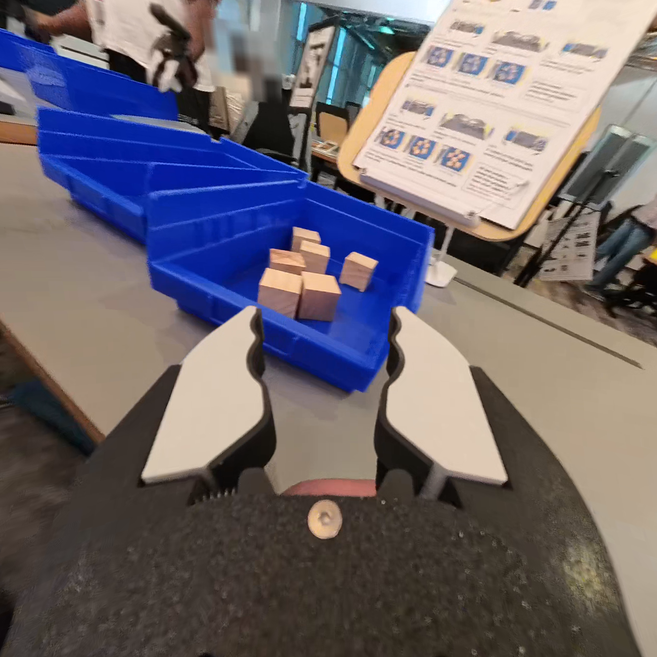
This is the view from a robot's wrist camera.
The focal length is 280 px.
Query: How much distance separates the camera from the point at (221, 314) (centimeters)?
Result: 22.4 centimeters
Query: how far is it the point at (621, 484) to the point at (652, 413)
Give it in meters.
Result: 0.196 meters
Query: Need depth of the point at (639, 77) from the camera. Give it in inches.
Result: 152.7 inches
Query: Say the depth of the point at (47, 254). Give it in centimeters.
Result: 28.0 centimeters
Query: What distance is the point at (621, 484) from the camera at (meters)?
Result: 0.244 meters
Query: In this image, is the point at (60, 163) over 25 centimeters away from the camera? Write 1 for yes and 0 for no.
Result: 1
